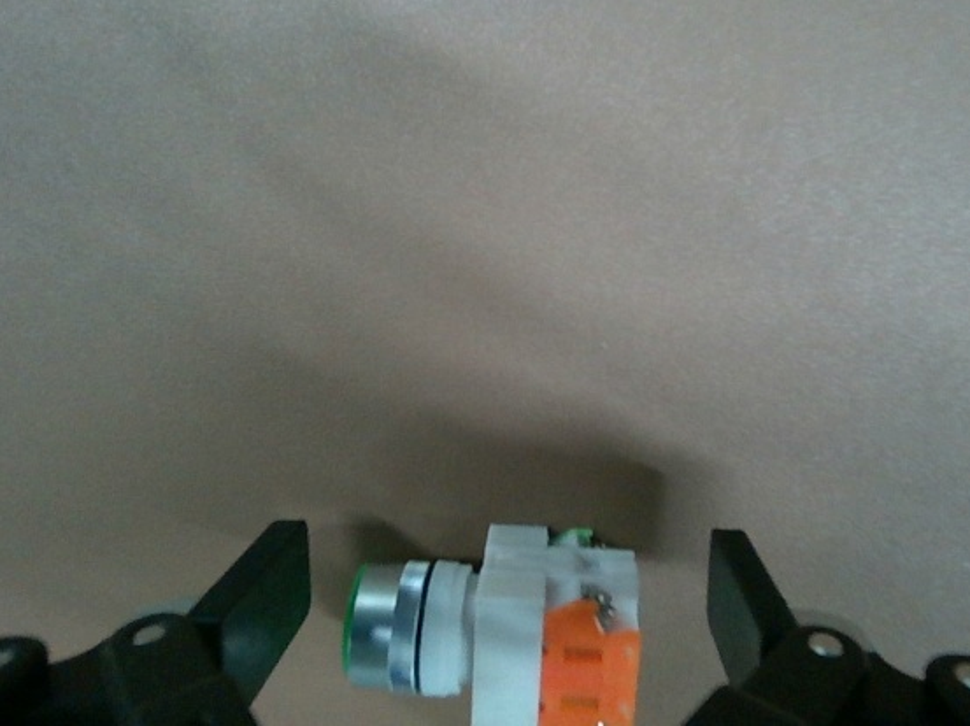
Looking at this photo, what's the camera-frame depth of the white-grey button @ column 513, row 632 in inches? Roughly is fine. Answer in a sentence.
The z-distance from the camera to the white-grey button @ column 513, row 632 is 5 inches.

